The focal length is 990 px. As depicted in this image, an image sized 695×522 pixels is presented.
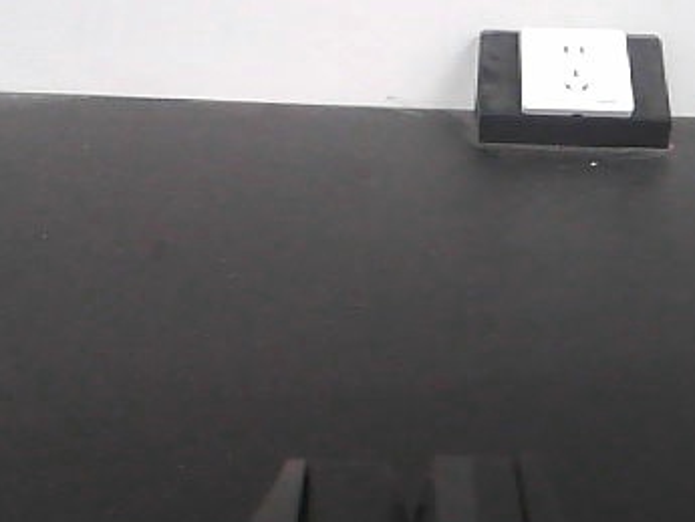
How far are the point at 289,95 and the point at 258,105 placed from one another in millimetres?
29

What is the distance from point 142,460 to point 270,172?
1.081 feet

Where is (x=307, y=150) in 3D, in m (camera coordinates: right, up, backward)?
(-0.030, 0.083, -0.744)

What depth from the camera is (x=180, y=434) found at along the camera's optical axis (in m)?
0.426

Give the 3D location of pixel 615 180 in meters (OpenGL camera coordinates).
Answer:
(0.189, 0.057, -0.693)

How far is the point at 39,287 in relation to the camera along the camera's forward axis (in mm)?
547

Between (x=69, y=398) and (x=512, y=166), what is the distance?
0.383 metres

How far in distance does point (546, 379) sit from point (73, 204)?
340mm

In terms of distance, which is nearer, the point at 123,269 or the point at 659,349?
the point at 659,349

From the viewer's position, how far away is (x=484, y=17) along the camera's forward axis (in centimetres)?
80.9

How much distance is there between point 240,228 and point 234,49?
27.1cm

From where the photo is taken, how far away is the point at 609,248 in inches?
23.30

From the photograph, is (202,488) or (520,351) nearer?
(202,488)

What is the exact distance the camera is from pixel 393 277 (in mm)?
557

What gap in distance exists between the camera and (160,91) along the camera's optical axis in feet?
2.817

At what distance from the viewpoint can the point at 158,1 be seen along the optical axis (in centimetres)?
82.3

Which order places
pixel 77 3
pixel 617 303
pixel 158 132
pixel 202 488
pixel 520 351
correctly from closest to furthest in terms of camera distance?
pixel 202 488, pixel 520 351, pixel 617 303, pixel 158 132, pixel 77 3

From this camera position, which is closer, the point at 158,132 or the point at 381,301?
the point at 381,301

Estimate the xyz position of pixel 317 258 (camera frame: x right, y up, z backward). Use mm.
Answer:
(-17, 1, -579)

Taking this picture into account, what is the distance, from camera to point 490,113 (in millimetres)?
758

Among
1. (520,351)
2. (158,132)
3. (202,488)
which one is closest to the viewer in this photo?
(202,488)

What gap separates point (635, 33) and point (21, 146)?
0.486 m

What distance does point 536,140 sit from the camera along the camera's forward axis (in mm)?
757
